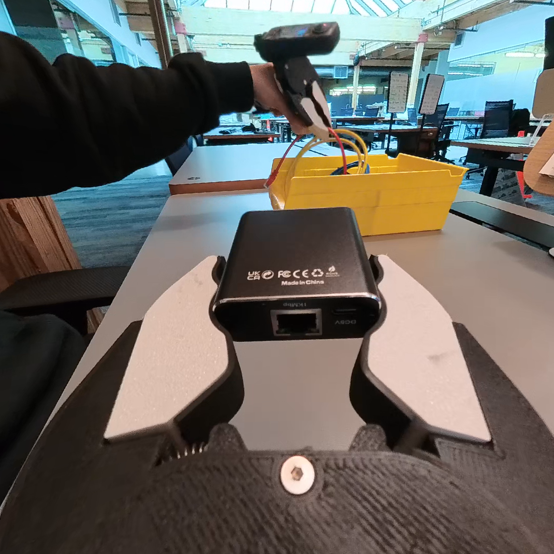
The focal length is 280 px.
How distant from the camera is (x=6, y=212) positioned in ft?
2.232

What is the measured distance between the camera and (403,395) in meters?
0.065

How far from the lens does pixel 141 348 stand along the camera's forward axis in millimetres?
82

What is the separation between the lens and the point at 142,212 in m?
3.338

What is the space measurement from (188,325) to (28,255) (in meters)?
0.863

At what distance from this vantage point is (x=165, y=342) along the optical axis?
0.084 metres

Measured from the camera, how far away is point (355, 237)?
11.4 centimetres

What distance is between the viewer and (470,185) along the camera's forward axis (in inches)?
149.46

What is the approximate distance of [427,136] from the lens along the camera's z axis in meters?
3.227

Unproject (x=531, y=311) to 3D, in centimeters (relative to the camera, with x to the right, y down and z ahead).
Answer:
(26.2, 3.5, 27.2)

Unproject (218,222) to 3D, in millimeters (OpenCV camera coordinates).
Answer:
(-107, -103, 552)

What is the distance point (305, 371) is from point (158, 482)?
0.185 m

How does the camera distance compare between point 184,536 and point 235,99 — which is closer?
point 184,536

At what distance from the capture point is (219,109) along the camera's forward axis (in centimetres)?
45.6

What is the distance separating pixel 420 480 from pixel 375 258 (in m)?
0.085

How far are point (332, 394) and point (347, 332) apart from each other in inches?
5.02

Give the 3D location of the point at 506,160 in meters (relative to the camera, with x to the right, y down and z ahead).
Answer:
(1.496, -0.755, 1.736)

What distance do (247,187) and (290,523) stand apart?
0.811 m

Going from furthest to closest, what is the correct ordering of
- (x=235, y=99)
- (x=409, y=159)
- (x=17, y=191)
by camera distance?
1. (x=409, y=159)
2. (x=235, y=99)
3. (x=17, y=191)

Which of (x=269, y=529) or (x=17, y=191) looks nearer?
(x=269, y=529)

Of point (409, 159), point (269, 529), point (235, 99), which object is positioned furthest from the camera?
point (409, 159)

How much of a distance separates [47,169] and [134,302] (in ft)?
0.664
